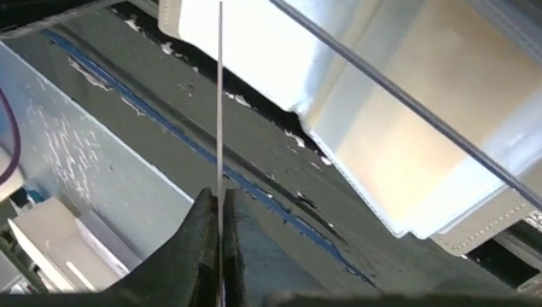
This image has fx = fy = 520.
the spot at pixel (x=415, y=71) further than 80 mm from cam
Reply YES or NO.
YES
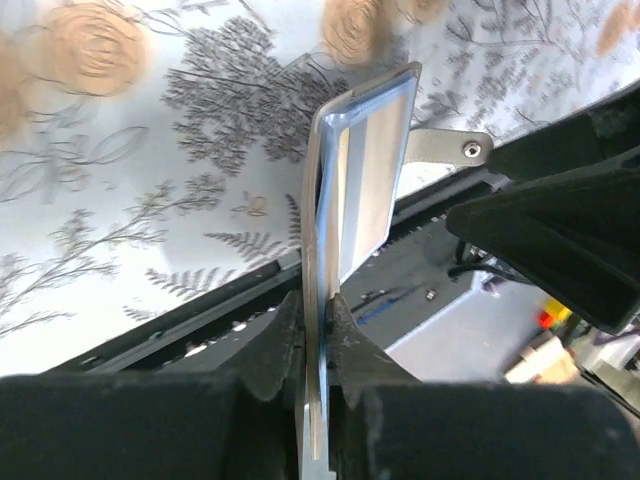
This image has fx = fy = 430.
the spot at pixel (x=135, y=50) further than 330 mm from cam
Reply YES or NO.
NO
